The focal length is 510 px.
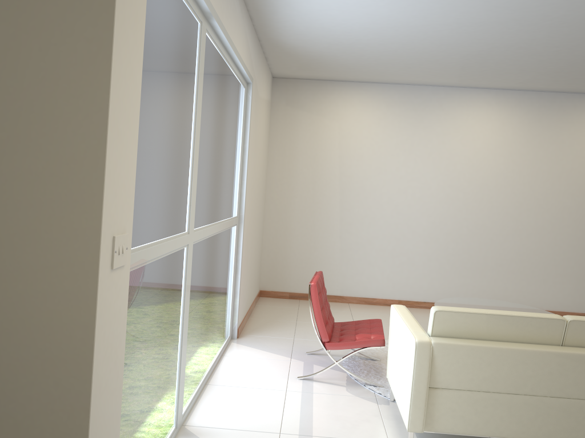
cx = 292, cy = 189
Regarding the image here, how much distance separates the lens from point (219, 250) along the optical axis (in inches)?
168

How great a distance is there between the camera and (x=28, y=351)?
1510mm

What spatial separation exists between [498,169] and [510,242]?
105cm

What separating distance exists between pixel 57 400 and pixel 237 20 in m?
3.29

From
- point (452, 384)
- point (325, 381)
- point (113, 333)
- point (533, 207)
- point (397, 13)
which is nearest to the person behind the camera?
point (113, 333)

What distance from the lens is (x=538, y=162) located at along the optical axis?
23.5ft

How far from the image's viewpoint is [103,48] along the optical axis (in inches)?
59.2

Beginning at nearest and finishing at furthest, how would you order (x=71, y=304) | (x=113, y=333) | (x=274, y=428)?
(x=71, y=304)
(x=113, y=333)
(x=274, y=428)

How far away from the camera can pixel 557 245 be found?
281 inches

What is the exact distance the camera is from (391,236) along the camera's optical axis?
7.24 m

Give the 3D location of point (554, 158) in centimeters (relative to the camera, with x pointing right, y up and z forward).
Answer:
(370, 43, 714)

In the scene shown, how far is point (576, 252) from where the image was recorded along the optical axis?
7.12 metres

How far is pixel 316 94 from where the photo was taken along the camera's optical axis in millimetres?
7300

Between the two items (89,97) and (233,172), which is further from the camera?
(233,172)

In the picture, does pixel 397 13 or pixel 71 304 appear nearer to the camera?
pixel 71 304

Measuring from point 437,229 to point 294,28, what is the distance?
3.69 metres

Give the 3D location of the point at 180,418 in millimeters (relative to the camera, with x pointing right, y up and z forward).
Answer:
(-716, -1475, 3242)

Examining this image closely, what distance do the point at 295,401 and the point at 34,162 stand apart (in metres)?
2.91

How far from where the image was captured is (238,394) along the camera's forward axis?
3826 mm

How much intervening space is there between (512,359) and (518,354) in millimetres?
45

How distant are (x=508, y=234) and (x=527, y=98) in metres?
1.95

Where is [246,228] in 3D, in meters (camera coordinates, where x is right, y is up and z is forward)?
(-0.50, -0.42, 5.45)

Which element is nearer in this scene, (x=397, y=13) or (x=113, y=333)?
(x=113, y=333)
